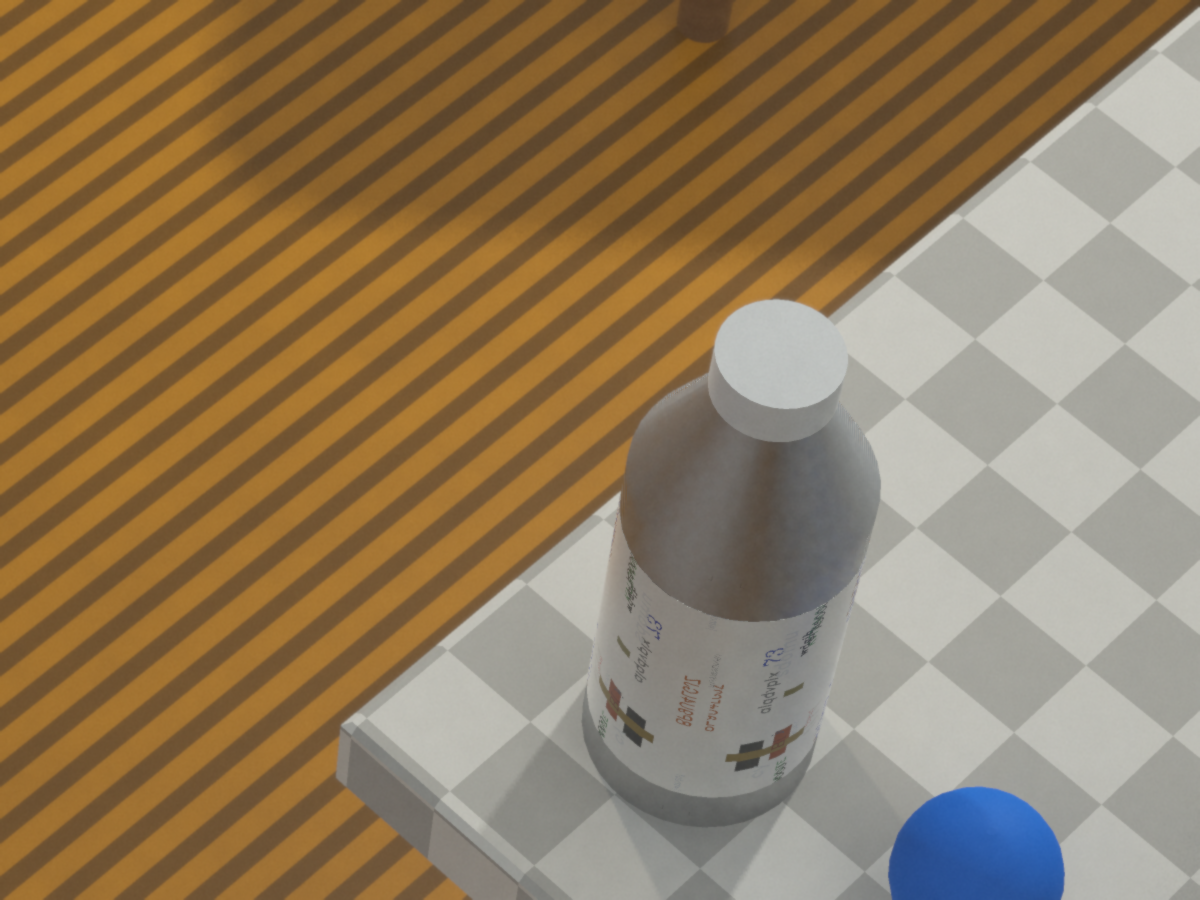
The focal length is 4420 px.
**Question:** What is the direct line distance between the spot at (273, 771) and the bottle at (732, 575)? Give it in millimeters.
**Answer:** 1064

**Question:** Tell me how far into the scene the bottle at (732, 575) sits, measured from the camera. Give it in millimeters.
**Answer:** 1007

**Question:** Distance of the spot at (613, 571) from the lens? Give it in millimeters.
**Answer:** 1047

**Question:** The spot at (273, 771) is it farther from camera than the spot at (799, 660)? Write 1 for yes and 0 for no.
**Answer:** 1

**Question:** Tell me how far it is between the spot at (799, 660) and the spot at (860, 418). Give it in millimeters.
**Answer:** 147

